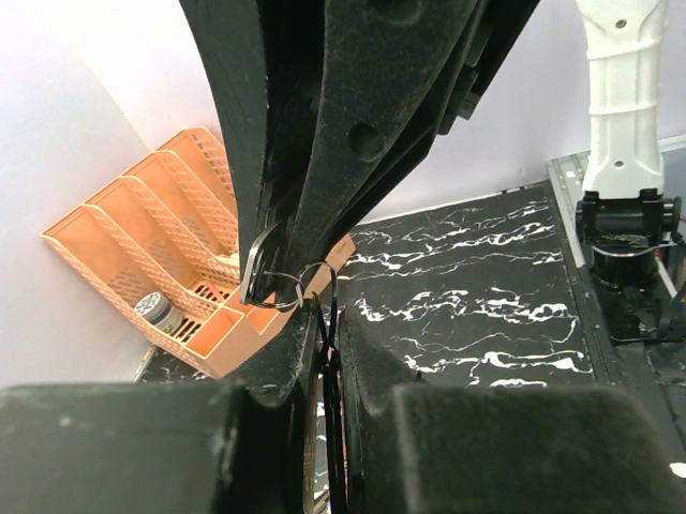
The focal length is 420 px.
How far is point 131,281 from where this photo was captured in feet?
2.577

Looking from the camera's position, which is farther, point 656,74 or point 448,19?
point 656,74

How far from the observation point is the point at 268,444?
0.152ft

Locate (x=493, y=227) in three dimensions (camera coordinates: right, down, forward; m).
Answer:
(0.250, -0.051, 0.662)

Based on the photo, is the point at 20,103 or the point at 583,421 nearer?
the point at 583,421

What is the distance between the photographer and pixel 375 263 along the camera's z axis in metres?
0.714

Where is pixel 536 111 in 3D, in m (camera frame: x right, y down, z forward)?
(0.323, -0.238, 0.668)

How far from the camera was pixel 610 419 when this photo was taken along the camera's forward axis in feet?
0.105

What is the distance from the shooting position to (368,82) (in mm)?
77

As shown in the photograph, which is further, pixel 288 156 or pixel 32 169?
pixel 32 169

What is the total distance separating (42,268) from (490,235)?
716mm

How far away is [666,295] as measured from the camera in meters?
0.458

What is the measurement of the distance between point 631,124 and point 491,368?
28.4cm

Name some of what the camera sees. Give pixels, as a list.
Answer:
- ring (287,306)

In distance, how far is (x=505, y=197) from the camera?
70.7 cm

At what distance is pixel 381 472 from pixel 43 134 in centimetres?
85.6

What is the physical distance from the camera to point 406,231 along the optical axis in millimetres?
747

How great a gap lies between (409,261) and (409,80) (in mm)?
620
